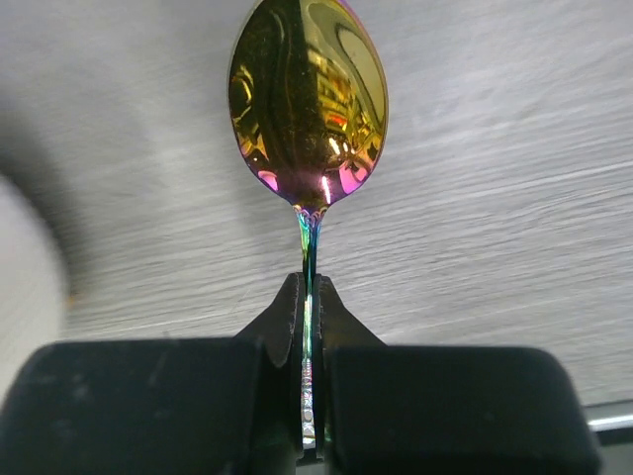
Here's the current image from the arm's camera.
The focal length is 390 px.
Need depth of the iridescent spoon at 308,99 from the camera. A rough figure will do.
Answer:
11 centimeters
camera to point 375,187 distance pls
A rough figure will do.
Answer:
17 centimeters
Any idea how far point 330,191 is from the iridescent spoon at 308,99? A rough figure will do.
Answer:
3 centimeters
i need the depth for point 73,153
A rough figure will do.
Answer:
17 centimeters
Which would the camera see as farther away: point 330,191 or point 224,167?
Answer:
point 224,167
